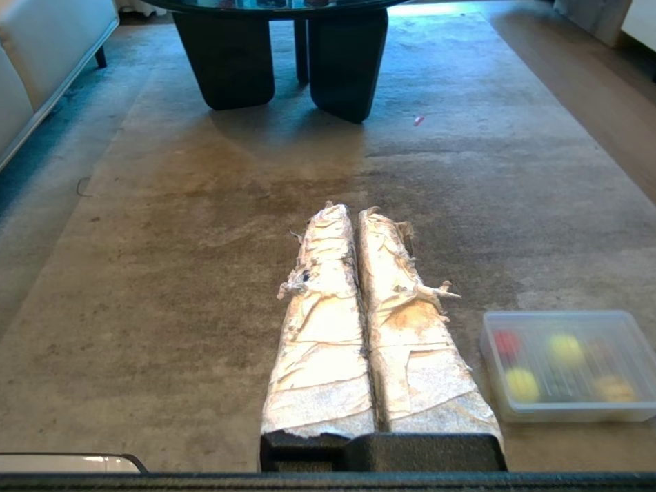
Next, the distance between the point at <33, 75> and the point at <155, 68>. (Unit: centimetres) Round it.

~67 centimetres

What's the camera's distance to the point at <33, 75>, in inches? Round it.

~46 inches

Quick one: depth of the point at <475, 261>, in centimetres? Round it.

~102 centimetres

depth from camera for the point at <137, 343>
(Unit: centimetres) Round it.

~86 centimetres

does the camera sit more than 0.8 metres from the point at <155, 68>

Yep

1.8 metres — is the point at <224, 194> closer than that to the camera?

Yep

